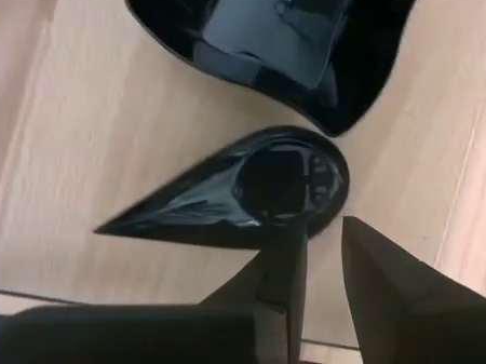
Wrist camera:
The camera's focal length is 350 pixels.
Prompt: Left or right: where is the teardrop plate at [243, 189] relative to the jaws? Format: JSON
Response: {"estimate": "left"}

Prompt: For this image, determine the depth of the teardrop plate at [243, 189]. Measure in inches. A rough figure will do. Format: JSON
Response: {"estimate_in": 6}

